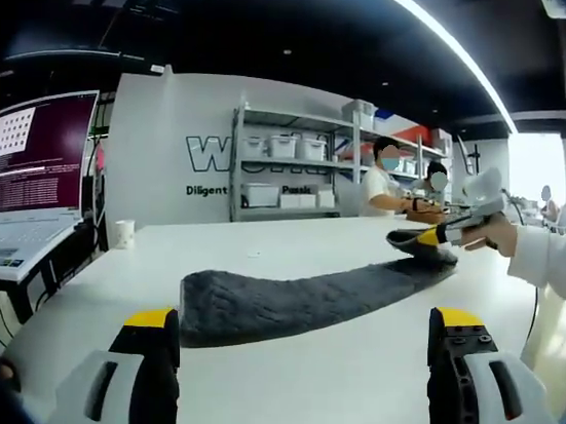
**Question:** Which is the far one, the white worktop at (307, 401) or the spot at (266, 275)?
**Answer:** The spot at (266, 275).

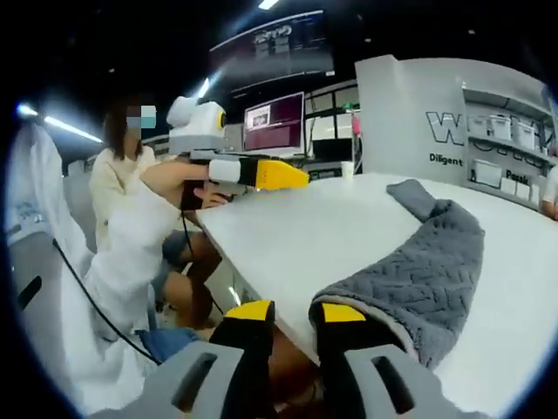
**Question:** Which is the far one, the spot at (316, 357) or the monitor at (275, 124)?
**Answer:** The monitor at (275, 124).

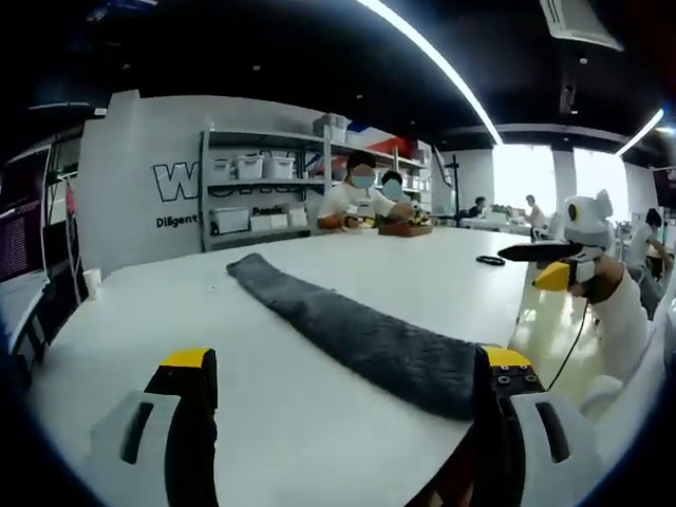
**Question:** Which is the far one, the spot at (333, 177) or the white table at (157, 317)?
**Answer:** The spot at (333, 177).

